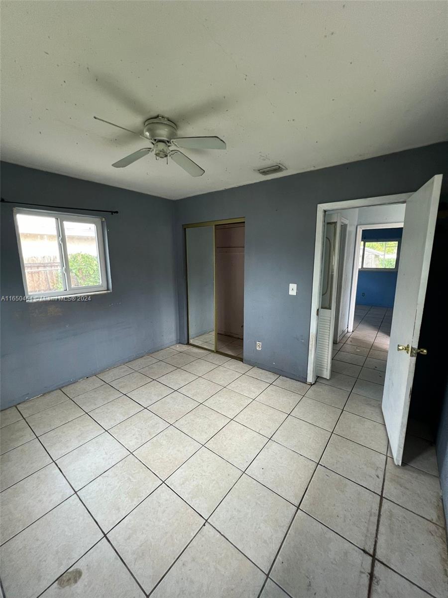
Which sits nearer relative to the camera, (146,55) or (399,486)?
(146,55)

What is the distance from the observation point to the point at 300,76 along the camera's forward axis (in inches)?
46.9

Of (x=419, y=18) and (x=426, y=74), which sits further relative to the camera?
(x=426, y=74)

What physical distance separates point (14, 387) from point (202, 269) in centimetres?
299

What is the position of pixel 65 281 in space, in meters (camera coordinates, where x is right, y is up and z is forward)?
(-1.92, 0.21, 2.82)

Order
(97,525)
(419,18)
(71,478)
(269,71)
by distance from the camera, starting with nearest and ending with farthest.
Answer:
(419,18)
(269,71)
(97,525)
(71,478)

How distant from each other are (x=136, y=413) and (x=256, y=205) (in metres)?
2.75

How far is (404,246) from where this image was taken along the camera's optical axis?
2111 mm

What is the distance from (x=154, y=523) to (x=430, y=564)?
1486 millimetres

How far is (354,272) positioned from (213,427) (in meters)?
4.07

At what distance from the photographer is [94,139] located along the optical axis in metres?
1.81

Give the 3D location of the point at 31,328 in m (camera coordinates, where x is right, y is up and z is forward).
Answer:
(-2.09, -0.32, 2.53)

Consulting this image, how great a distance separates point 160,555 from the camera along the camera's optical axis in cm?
124

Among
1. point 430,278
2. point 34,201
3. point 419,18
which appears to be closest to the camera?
point 419,18

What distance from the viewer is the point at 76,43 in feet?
3.28

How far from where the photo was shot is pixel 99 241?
3.10 meters

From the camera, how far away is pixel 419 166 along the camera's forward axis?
77.5 inches

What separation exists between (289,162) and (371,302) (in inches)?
253

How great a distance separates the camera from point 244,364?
3.46 metres

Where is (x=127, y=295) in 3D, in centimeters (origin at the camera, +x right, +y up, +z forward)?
(-141, 5, 340)

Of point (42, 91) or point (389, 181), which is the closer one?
point (42, 91)

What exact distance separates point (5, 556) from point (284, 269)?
303cm

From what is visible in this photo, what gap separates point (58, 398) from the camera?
8.60 ft
